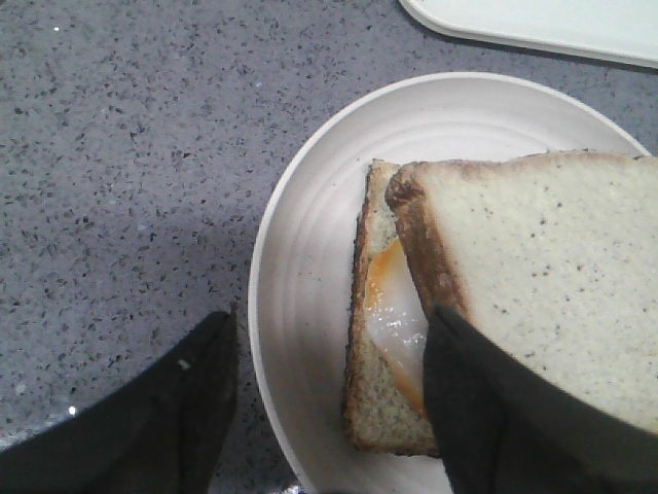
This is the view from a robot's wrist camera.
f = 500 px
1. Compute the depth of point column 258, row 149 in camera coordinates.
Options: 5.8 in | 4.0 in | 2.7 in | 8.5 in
8.5 in
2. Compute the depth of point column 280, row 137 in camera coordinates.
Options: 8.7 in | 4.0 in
8.7 in
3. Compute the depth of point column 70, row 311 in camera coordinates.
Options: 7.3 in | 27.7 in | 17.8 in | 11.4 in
7.3 in
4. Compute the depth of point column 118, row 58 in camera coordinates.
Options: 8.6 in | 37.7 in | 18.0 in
8.6 in
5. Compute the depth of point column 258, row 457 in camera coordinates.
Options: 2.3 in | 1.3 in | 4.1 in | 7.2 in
7.2 in
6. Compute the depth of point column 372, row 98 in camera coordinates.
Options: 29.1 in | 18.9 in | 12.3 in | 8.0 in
8.0 in
